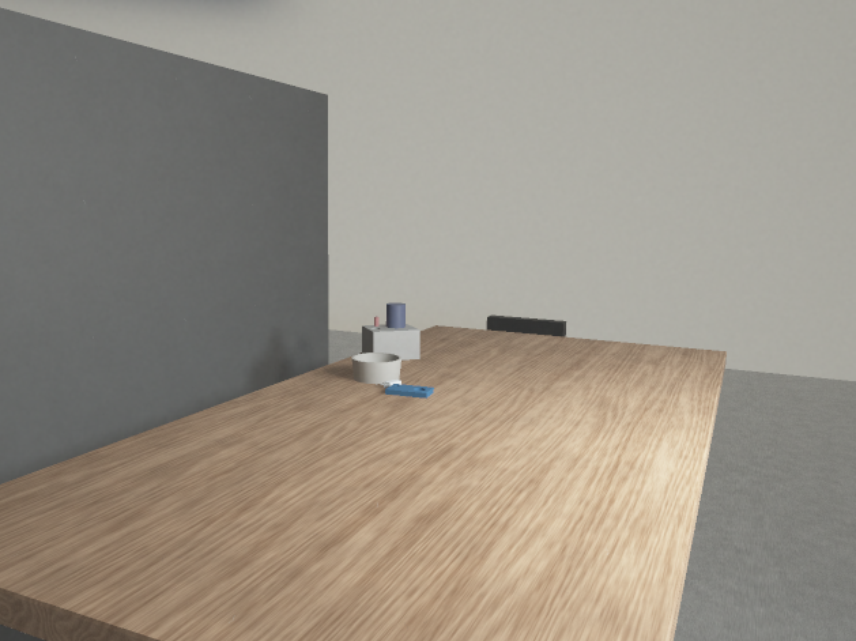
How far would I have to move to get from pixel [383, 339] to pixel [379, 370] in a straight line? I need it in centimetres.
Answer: 17.2
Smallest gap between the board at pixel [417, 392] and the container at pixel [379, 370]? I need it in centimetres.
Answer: 3.2
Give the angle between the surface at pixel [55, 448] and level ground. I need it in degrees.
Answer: 90
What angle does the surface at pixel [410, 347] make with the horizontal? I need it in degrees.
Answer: 90
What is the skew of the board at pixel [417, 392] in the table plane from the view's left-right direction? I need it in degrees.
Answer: 18
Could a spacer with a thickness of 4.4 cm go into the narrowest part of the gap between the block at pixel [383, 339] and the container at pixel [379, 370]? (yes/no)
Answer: Yes
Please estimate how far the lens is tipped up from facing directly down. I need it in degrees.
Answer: 81
